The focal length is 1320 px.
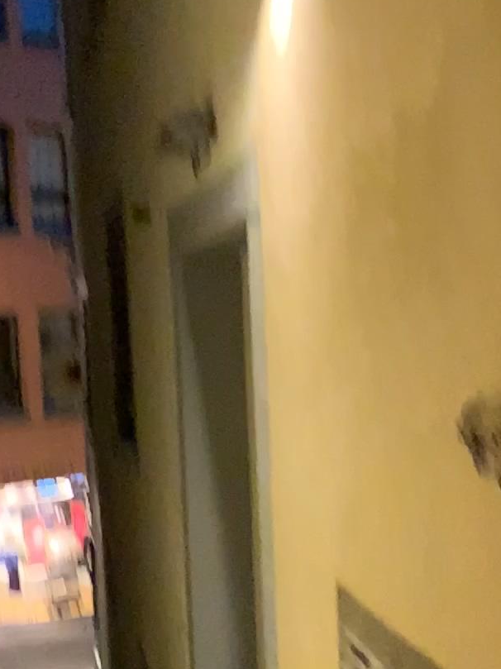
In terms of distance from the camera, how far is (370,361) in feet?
8.22

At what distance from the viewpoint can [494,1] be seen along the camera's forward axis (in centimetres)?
181

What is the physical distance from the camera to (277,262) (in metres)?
3.48

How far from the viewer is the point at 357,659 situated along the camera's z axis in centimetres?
258

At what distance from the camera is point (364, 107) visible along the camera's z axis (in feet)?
8.35

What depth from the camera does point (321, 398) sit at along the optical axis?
303 cm

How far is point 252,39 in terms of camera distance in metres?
3.98

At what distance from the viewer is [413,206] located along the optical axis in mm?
2239

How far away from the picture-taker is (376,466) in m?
2.45
